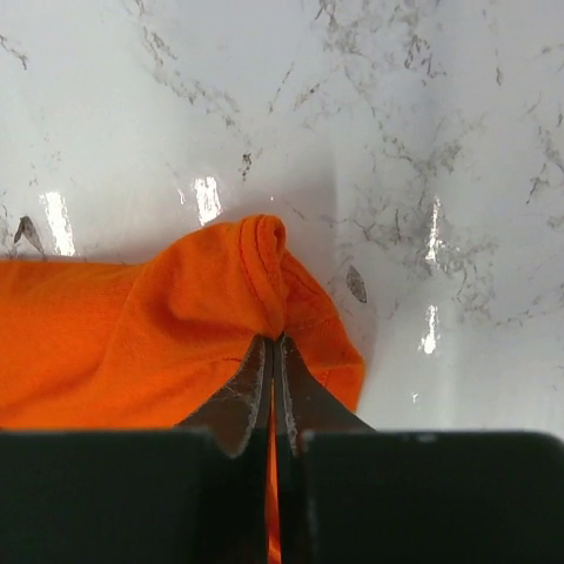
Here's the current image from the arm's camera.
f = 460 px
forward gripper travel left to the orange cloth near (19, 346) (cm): 2.0
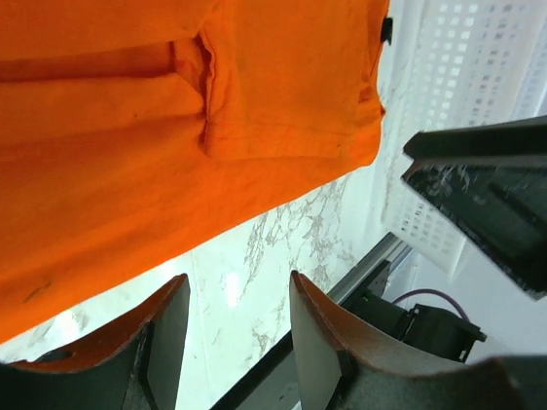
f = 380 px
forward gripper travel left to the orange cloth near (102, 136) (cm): 5.3
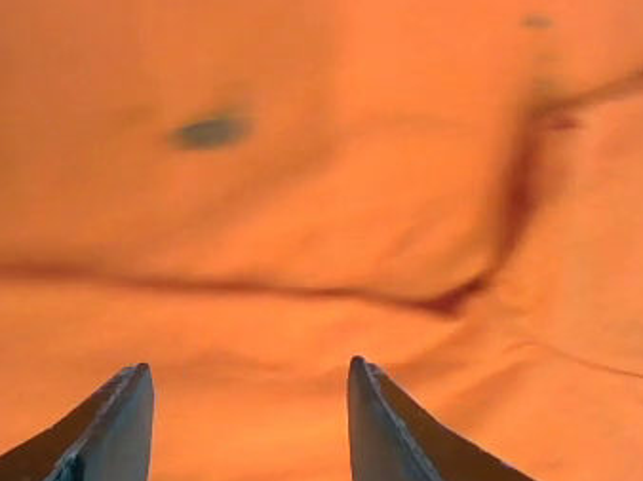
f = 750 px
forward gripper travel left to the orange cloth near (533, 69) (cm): 12.1
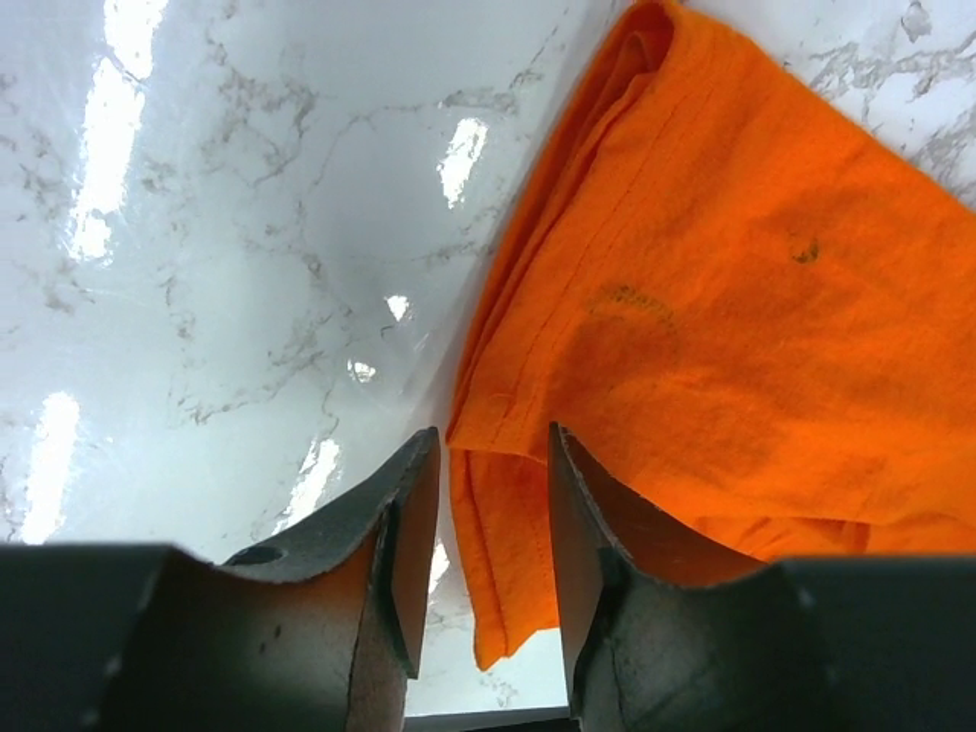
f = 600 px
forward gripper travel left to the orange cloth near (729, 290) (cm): 3.7
